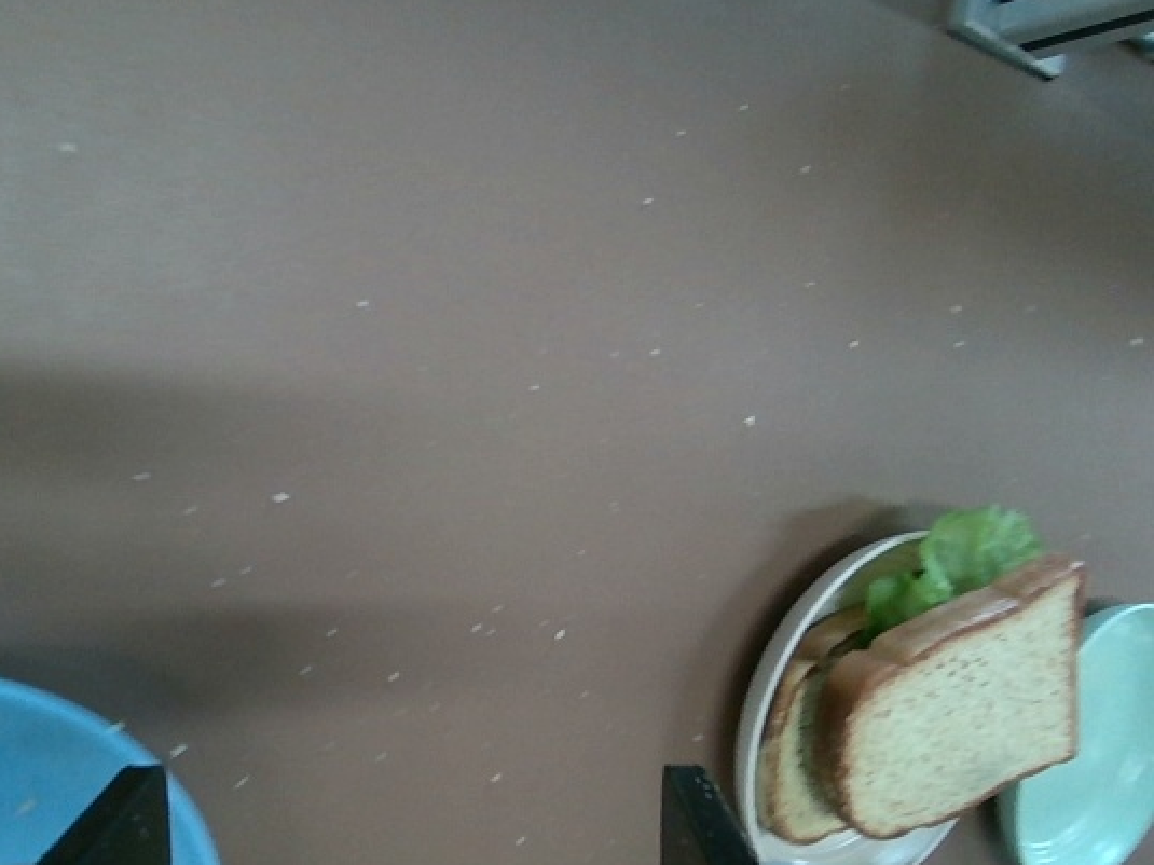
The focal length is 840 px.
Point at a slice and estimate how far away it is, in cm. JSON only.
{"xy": [954, 706], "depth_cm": 37.3}
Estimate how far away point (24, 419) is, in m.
0.24
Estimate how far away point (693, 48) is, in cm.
32.1
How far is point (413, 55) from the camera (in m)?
0.27
